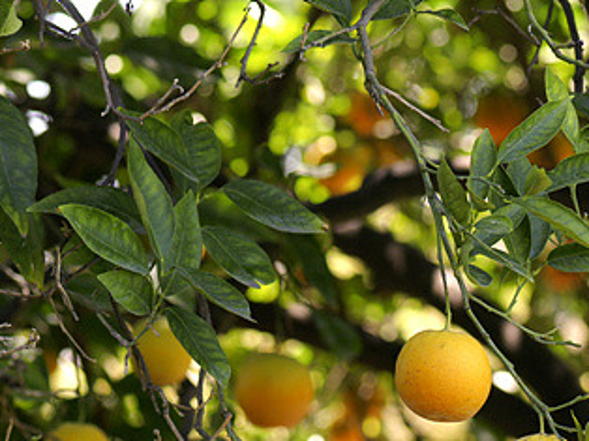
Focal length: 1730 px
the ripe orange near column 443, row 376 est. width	7 centimetres.
